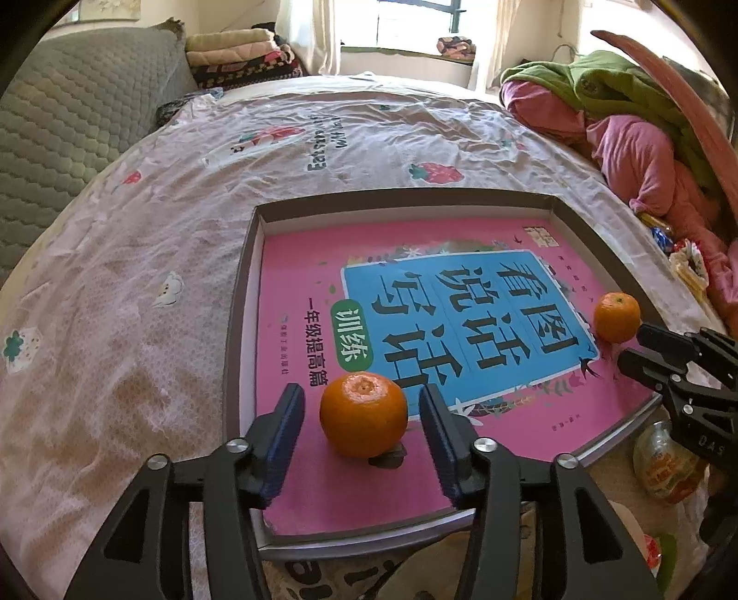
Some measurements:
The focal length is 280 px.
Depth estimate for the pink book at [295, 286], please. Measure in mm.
189
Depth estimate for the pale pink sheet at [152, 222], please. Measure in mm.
228
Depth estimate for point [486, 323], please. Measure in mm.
170
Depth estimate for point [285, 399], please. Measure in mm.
102
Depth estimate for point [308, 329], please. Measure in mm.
168
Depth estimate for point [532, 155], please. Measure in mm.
398
